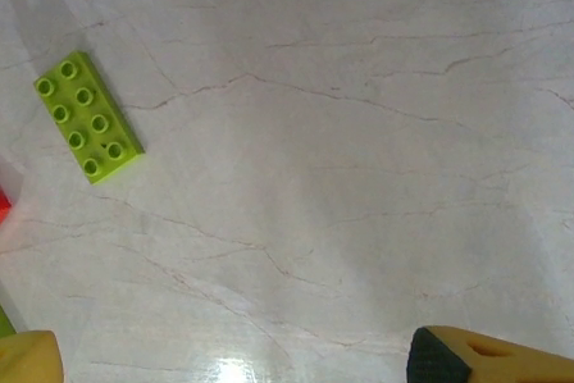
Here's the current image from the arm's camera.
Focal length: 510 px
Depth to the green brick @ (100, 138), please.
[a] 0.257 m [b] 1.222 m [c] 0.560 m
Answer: a
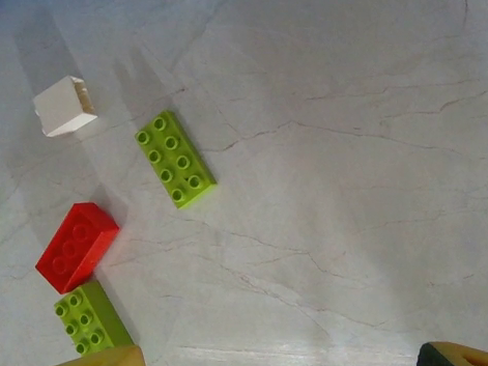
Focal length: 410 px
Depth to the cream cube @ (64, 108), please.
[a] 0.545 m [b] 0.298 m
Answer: b
